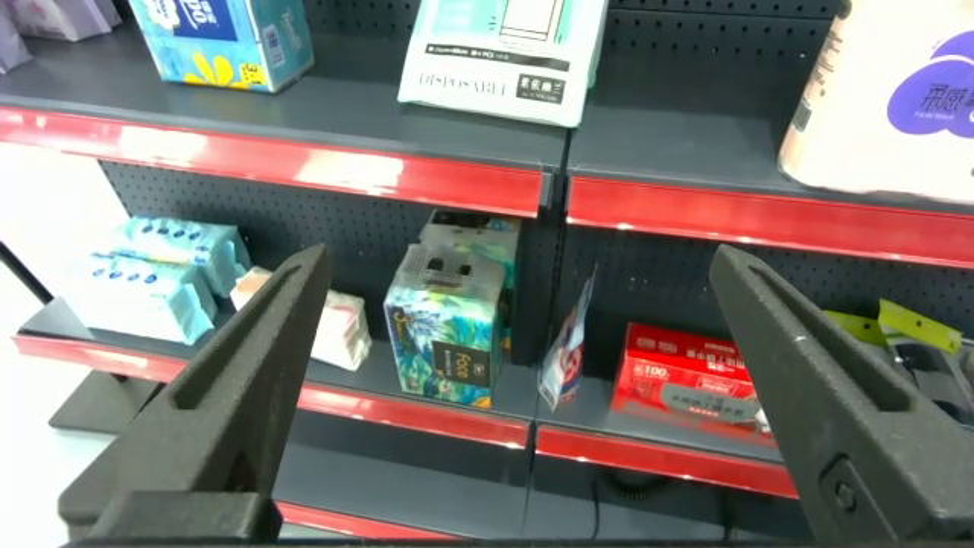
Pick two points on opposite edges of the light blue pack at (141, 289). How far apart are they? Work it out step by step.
Physical size ≈ 11.4 cm
Opposite edges: (134, 333), (147, 261)
Apparent size = √((147 − 134)² + (333 − 261)²) = 73 px
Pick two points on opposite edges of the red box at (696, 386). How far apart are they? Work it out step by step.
Physical size ≈ 11.0 cm
Opposite edges: (691, 416), (705, 339)
Apparent size = √((705 − 691)² + (416 − 339)²) = 78 px
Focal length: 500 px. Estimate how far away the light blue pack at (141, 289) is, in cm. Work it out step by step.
Distance = focal length × physical size ÷ apparent size = 500 × 11.4 ÷ 73 = 78.1 cm
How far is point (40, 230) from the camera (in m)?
1.026
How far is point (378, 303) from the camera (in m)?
0.872
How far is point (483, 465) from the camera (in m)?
1.020
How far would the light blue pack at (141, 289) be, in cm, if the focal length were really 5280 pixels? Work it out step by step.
Distance = focal length × physical size ÷ apparent size = 5280 × 11.4 ÷ 73 = 824.5 cm
